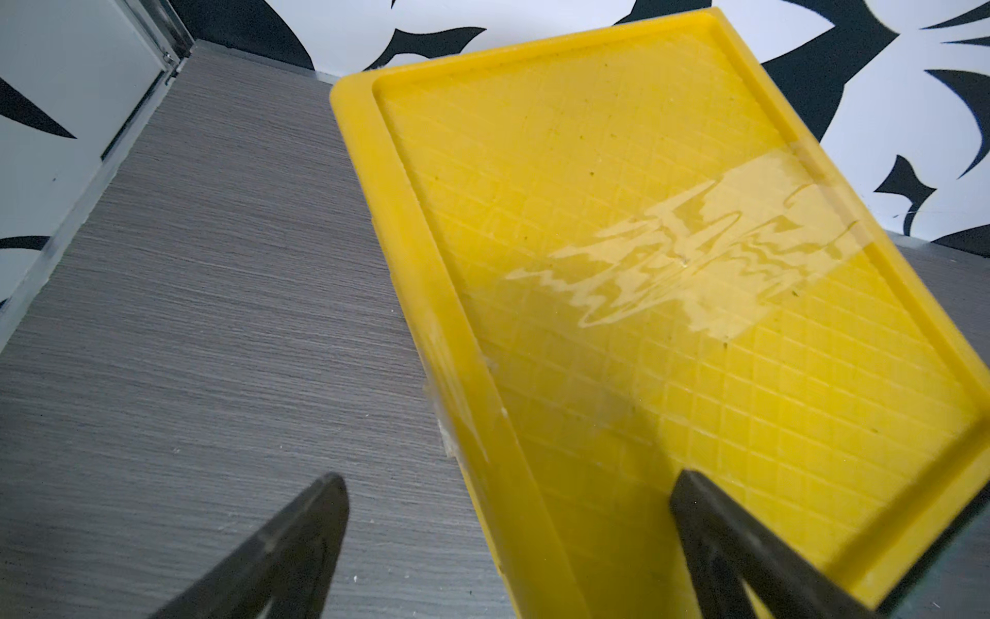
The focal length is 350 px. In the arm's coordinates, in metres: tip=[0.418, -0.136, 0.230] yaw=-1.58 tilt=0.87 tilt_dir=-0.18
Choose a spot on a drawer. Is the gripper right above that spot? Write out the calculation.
Drawer: pixel (695, 257)
Going straight down, the gripper lands at: (504, 493)
Gap right in the image ≈ 0.063 m
Gap up in the image ≈ 0.067 m
Image right, in the arm's axes = (cos(yaw), sin(yaw)) = (cos(-1.58), sin(-1.58)) = (-0.009, -1.000)
Image up, in the arm's axes = (-sin(yaw), cos(yaw)) = (1.000, -0.009)
Move = gap right · image right + gap up · image up = 0.063 · (-0.009, -1.000) + 0.067 · (1.000, -0.009) = (0.066, -0.064) m
Goal = tip + move = (0.418, -0.136) + (0.066, -0.064) = (0.484, -0.200) m
Distance to move = √(0.066² + (-0.064)²) = 0.092 m
Lined up (within 0.02 m)? 0.092 ≥ 0.02, so no
